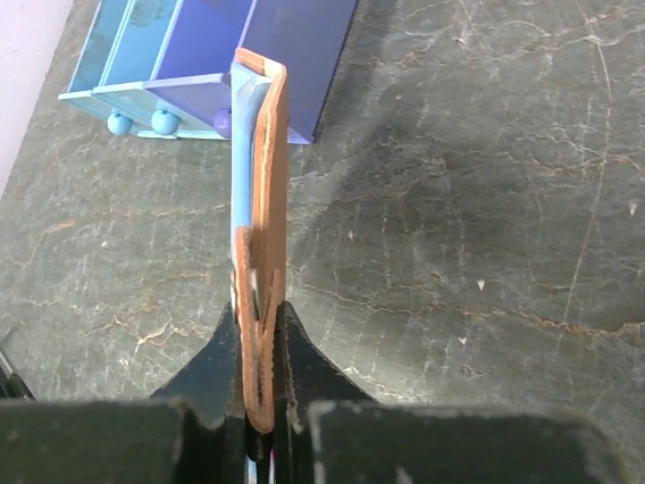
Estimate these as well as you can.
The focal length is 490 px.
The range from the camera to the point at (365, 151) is 0.26 m.
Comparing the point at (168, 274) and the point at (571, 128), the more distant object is the point at (168, 274).
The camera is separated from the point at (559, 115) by 0.21 m.
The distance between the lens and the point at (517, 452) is 0.03 m.
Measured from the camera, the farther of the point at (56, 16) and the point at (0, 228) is the point at (56, 16).
